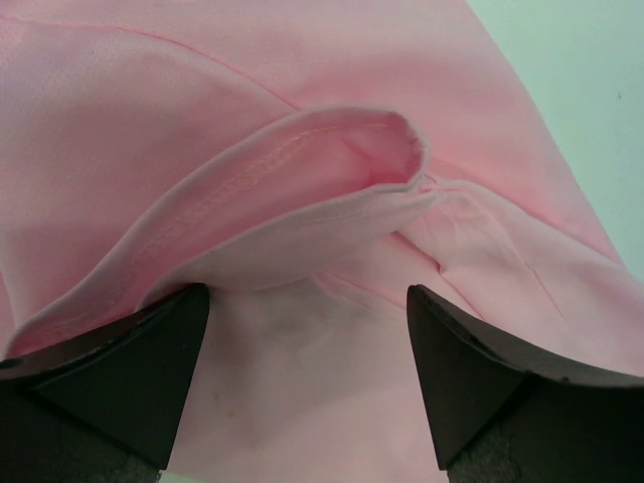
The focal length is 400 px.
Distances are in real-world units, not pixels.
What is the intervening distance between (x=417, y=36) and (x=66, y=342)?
0.574 feet

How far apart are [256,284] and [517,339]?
0.09 meters

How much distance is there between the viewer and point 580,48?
0.23m

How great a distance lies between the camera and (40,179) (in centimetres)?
12.3

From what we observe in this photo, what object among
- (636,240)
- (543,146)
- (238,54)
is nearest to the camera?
(238,54)

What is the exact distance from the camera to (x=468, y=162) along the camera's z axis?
193mm

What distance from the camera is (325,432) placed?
0.18 m

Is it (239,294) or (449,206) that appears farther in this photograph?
(449,206)

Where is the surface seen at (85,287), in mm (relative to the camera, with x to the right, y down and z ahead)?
(-72, 13, 120)

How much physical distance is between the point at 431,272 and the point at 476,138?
0.229 feet

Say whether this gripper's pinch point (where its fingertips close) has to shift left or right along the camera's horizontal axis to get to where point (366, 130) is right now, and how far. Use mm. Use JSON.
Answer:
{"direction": "right", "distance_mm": 24}

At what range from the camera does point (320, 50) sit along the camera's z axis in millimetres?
156

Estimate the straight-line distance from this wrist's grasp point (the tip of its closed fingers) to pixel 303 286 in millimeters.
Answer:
16

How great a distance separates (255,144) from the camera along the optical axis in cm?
14.2

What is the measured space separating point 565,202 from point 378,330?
138mm

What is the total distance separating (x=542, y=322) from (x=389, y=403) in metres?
0.11

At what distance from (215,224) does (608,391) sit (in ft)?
0.40

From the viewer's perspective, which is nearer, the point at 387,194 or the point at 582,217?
the point at 387,194

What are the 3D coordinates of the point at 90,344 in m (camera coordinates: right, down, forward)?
(-0.051, 0.022, 0.086)

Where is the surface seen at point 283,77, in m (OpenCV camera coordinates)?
(-0.014, -0.064, 0.151)

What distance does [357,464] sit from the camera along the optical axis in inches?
7.39

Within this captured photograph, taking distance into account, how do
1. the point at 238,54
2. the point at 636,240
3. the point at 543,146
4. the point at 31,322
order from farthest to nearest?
1. the point at 636,240
2. the point at 543,146
3. the point at 238,54
4. the point at 31,322

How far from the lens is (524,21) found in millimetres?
207

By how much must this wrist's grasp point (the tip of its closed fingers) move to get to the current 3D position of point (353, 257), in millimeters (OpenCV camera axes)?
(20, -12, 26)

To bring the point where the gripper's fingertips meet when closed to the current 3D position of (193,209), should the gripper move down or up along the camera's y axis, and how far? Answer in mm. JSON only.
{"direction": "up", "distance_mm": 30}

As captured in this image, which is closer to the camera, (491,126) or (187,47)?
(187,47)

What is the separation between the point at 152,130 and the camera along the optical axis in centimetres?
13.4
